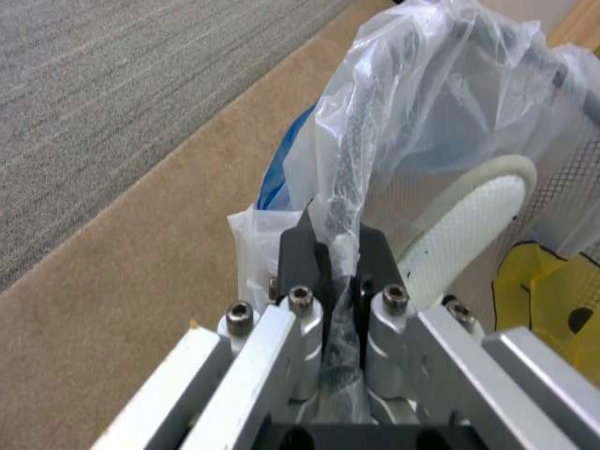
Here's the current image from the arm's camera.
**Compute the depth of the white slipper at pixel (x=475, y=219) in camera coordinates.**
about 187mm

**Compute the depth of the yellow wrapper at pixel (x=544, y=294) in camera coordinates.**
about 206mm

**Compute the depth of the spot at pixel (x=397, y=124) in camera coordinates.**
about 158mm

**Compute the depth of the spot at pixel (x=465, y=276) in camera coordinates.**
about 231mm

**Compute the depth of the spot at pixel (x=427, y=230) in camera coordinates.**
about 195mm

